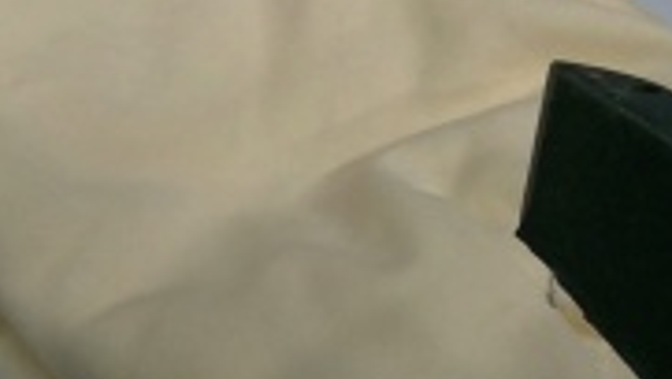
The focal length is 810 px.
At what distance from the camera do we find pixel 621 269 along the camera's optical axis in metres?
0.093

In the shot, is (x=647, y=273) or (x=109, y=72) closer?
(x=647, y=273)

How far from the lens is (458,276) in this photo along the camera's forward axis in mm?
134

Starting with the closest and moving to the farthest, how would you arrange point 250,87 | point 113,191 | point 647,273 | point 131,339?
point 647,273
point 131,339
point 113,191
point 250,87

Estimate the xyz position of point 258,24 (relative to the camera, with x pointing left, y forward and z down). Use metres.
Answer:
(0.018, 0.178, -0.037)

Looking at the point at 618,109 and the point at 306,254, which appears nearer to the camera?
the point at 618,109

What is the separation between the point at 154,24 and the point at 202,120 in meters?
0.025

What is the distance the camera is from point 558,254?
103mm

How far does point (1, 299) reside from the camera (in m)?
0.124

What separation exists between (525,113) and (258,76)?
54 mm

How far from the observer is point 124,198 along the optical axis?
0.141 metres

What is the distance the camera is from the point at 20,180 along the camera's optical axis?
0.132 metres

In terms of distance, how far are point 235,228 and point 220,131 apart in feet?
0.095

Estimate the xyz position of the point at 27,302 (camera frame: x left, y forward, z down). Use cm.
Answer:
(4.9, 12.2, 1.8)

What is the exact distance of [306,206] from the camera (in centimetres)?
14.8

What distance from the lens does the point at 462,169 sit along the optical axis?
153 millimetres

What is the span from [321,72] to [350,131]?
0.016 metres

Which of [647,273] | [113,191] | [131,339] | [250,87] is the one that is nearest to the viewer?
[647,273]

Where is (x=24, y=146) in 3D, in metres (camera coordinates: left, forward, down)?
(0.056, 0.138, -0.008)

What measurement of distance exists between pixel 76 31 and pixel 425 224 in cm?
8.1

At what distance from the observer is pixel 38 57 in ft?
0.498

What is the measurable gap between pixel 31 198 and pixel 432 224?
67 millimetres

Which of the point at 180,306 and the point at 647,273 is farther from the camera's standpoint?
the point at 180,306
